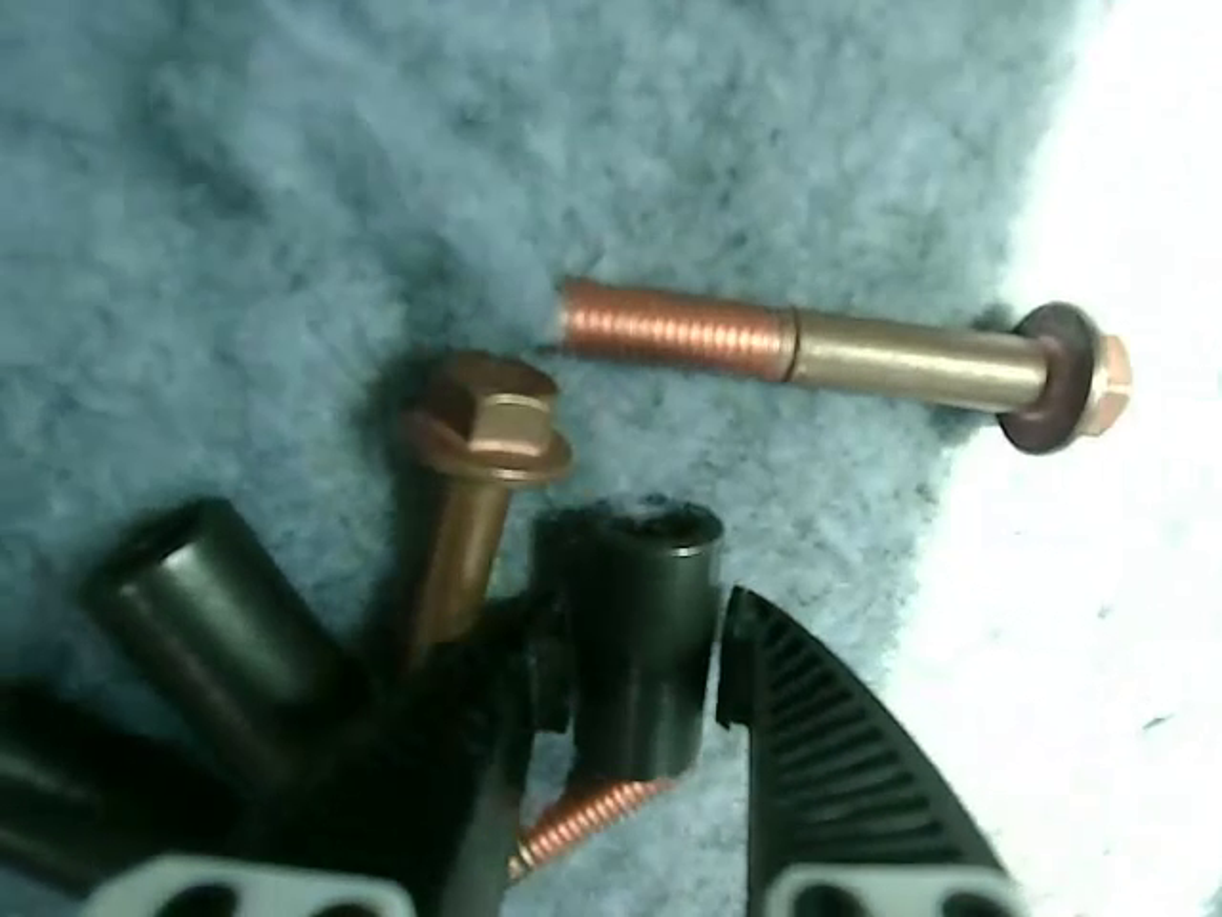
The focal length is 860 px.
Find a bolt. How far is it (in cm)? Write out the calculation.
Position in the image: (1054, 377)
Edge pixels: (581, 355), (1128, 383)
Span in the image = sqrt((1128 - 581)^2 + (383 - 355)^2) = 548 px
True span: about 7.0 cm
Depth = focal length * true span / span in the image = 860 * 7.0 / 548 = 11.0 cm
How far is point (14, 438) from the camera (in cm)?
9.3
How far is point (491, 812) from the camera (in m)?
0.09
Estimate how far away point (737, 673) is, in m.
0.11
